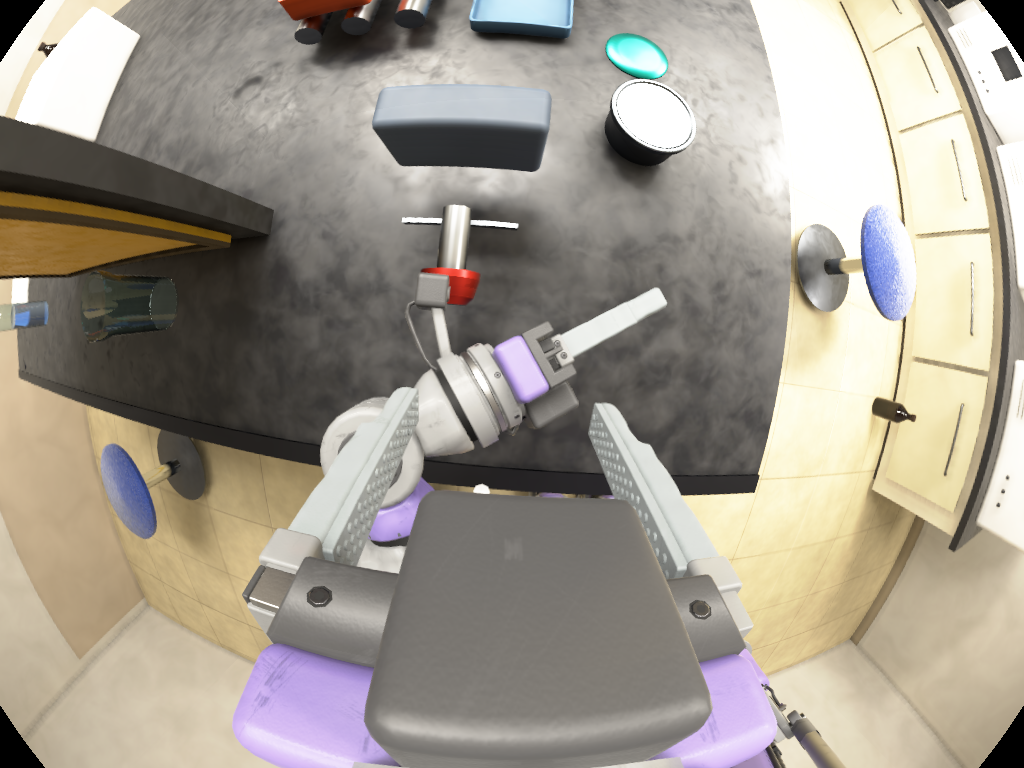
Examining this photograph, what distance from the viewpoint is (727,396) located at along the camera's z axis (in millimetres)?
441

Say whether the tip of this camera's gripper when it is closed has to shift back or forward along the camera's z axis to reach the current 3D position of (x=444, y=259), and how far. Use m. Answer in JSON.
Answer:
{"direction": "forward", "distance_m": 0.121}

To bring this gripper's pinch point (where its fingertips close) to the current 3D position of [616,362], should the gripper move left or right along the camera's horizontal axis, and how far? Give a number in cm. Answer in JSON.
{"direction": "right", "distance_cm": 13.0}

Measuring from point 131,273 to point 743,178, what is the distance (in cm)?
103.2

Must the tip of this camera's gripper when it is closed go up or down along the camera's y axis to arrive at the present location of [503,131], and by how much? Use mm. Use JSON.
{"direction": "up", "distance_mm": 202}

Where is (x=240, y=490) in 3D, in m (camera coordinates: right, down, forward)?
(-1.280, 0.502, 1.334)

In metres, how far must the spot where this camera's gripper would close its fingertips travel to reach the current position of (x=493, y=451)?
0.289

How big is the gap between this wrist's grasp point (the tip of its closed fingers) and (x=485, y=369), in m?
0.065

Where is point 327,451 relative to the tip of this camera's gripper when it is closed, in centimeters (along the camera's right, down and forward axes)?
(-11.1, 2.9, 3.5)

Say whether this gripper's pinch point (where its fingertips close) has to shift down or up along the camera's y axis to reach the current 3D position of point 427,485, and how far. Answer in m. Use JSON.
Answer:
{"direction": "down", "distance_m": 0.063}

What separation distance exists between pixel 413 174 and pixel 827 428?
2.007 metres

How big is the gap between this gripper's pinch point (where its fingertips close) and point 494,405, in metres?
0.060

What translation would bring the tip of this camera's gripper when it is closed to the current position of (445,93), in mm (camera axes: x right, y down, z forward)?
(-48, -235, 45)

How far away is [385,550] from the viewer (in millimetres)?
219

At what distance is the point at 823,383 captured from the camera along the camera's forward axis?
50.88 inches

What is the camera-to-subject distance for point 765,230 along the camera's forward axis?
1.310ft

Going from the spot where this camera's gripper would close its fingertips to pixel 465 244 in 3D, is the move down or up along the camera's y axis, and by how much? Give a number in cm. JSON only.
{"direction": "up", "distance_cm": 13.1}

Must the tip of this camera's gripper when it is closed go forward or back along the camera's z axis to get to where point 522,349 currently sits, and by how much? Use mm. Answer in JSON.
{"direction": "forward", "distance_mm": 53}

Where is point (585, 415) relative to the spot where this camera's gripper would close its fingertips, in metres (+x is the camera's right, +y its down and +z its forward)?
(0.093, 0.026, 0.273)

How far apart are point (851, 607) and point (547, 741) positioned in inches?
147.12
